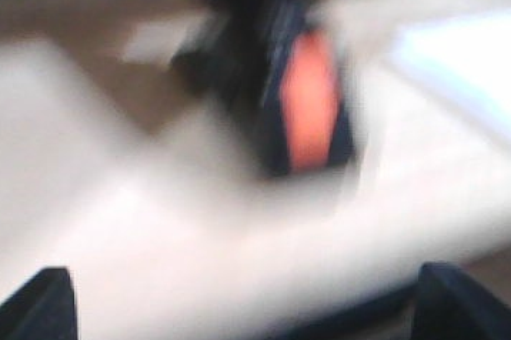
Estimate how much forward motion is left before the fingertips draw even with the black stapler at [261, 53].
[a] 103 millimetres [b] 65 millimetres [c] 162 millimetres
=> [c] 162 millimetres
